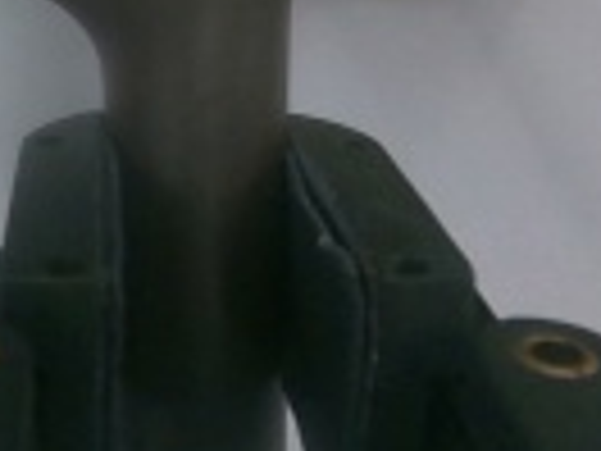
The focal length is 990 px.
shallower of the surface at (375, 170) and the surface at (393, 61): The surface at (375, 170)
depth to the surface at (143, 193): 8.7 cm
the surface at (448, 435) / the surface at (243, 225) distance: 2.5 cm
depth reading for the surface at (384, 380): 7.7 cm
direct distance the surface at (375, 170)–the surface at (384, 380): 2.1 cm
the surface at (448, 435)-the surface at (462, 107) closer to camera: The surface at (448, 435)
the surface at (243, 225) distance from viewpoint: 8.9 cm
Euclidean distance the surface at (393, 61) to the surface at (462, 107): 1.4 cm
